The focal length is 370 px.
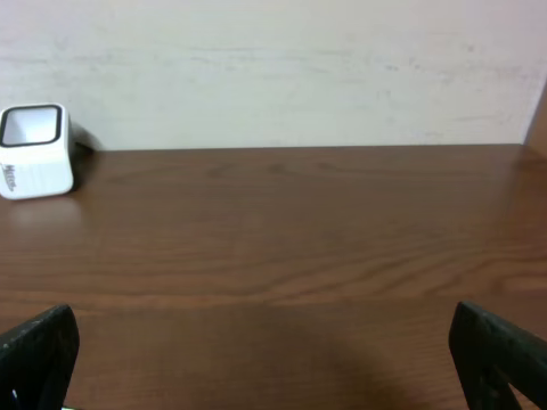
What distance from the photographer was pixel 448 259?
387 millimetres

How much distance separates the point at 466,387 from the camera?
0.091 meters

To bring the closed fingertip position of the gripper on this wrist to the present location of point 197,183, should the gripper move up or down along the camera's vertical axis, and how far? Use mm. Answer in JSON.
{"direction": "up", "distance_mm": 63}

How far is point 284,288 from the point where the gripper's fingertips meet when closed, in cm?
24.8

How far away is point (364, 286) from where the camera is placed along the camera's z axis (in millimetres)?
347

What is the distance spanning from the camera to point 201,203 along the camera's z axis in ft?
1.516

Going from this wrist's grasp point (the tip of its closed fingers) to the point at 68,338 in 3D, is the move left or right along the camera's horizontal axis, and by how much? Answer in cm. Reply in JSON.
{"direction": "left", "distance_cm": 4.6}

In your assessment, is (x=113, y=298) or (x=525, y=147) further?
(x=525, y=147)

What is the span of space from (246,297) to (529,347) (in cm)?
27.0

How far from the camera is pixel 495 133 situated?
26.11 inches

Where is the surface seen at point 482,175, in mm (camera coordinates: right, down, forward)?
(311, -43, 558)

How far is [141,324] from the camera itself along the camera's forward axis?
0.296m

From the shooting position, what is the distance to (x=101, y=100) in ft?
1.798

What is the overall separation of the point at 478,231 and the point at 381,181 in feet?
0.470

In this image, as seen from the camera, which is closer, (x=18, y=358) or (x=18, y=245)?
(x=18, y=358)

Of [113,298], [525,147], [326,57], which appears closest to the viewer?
[113,298]

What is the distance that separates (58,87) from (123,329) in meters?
0.414

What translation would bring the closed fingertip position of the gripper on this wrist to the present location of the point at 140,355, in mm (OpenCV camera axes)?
(-95, 78, 176)

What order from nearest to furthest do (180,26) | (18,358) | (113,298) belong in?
(18,358), (113,298), (180,26)

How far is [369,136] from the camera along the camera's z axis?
635mm

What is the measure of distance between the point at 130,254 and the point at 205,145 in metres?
0.281

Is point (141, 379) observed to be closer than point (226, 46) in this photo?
Yes

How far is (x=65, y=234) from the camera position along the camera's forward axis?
15.51 inches

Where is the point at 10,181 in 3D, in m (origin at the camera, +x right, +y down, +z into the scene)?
(-0.314, -0.028, 0.427)

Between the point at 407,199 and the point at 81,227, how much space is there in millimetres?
400

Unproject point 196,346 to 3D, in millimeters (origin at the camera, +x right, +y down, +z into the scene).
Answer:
(-59, 108, 280)

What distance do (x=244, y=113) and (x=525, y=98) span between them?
18.79 inches
